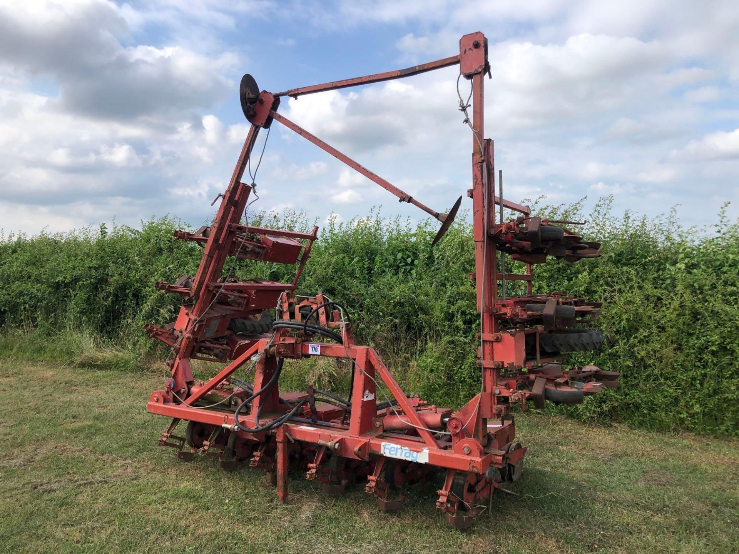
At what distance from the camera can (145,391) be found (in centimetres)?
898

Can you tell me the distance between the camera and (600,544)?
4102mm

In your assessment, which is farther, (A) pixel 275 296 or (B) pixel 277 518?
(A) pixel 275 296

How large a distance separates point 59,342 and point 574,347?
34.6 feet

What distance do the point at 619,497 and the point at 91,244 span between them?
12.0 metres

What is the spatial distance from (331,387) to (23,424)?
4.08m

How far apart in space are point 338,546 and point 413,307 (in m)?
5.04

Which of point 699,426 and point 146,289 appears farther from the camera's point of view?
point 146,289

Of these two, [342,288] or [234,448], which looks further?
[342,288]

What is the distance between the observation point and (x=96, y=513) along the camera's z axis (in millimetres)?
4477

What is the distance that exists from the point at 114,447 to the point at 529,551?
4463 mm

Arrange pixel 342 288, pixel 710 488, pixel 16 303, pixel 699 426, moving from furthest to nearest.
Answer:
pixel 16 303, pixel 342 288, pixel 699 426, pixel 710 488

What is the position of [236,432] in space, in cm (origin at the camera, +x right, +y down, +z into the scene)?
(-122, 142, 514)

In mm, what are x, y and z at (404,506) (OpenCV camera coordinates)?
(295, 1921, 4723)

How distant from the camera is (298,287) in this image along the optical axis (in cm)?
949

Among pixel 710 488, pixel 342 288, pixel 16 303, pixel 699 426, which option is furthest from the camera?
pixel 16 303

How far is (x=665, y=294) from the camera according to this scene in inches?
292

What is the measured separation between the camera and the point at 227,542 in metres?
4.04

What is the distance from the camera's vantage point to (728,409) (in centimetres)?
690

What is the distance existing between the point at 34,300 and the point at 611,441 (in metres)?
11.8

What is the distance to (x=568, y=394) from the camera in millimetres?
4047

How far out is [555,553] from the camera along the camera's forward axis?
3.95 metres

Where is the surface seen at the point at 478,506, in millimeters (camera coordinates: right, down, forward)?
(850, 1794, 4402)
